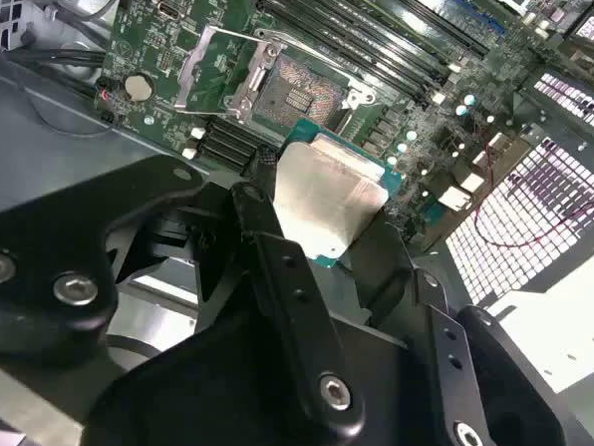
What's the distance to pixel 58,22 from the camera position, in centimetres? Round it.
approximately 29 centimetres
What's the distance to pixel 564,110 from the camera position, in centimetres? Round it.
approximately 25 centimetres
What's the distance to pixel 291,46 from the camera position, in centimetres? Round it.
approximately 28 centimetres
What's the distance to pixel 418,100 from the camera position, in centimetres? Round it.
approximately 30 centimetres
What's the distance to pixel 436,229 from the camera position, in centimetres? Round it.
approximately 36 centimetres
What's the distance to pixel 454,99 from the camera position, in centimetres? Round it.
approximately 30 centimetres
